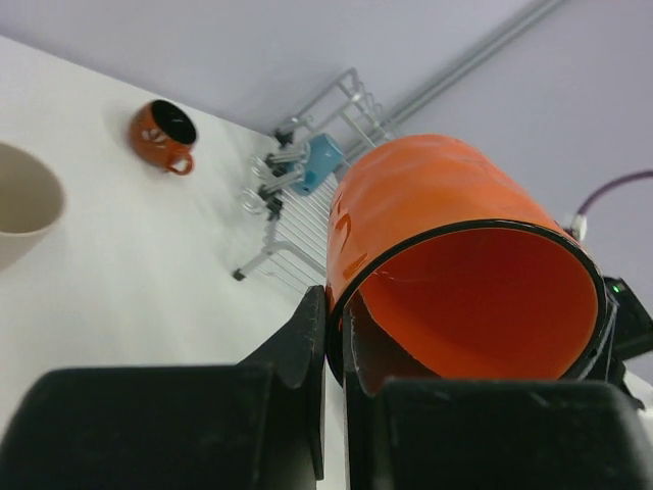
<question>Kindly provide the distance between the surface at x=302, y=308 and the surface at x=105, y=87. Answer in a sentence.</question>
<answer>That's roughly 56.4 cm.</answer>
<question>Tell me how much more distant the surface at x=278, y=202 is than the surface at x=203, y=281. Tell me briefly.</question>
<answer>Around 7.8 cm deeper.</answer>
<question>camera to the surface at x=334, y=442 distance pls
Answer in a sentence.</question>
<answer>That's 10.0 cm.</answer>
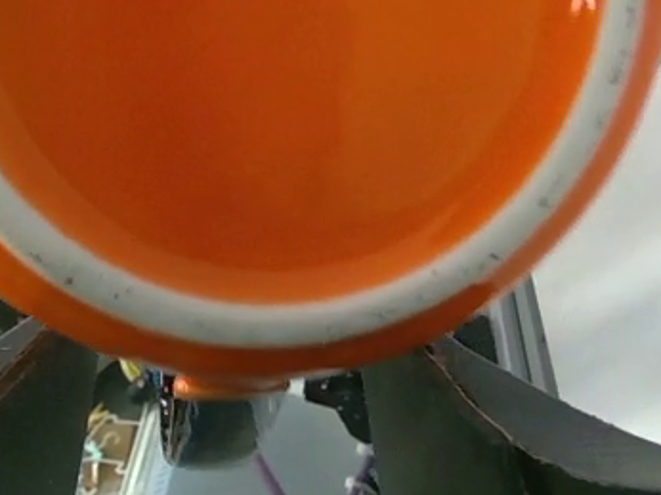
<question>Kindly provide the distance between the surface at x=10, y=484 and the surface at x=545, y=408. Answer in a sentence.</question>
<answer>That's roughly 6.5 cm.</answer>
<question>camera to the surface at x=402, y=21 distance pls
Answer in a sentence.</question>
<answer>That's 7.6 cm.</answer>
